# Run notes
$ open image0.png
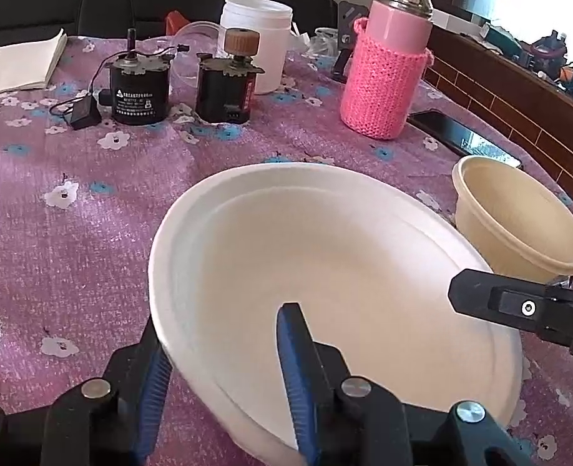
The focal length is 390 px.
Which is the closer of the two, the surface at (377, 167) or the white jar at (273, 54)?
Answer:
the surface at (377, 167)
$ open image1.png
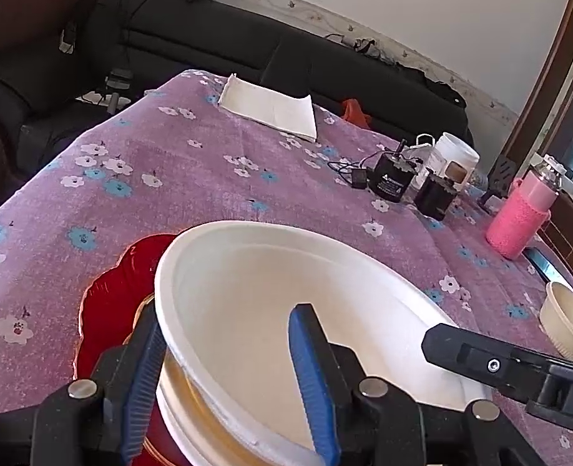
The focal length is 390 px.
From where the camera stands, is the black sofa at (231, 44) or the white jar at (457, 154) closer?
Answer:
the white jar
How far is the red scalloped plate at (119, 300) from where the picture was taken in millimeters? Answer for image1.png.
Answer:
185 mm
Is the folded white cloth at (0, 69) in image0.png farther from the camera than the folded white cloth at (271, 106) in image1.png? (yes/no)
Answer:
no
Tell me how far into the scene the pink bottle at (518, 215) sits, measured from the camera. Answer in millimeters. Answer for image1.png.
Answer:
567 mm
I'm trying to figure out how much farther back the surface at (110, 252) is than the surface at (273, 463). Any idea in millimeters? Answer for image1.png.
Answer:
167 mm
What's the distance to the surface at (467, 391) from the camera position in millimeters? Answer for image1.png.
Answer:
147 mm
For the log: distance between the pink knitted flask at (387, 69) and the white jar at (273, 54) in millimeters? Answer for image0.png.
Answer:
138 mm
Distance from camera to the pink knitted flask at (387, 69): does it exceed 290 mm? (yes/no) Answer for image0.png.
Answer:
yes
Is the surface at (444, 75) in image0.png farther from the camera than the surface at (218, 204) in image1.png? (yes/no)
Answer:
yes
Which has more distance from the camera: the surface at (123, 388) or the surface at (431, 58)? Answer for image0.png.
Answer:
the surface at (431, 58)
